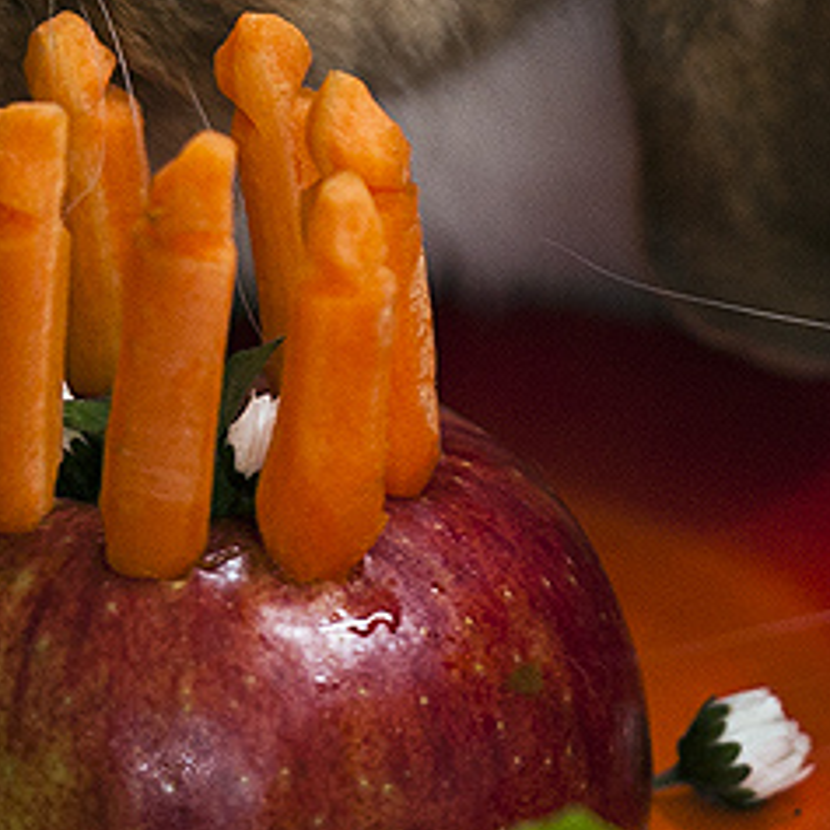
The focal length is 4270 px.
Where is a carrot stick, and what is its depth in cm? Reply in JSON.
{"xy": [173, 365], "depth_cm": 36.1}
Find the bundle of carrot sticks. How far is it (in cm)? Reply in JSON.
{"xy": [169, 302], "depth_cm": 36.1}
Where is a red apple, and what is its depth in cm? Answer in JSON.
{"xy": [197, 712], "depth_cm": 35.8}
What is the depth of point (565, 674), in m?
0.375
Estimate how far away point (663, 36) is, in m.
0.434
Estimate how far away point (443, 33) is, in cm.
43.8
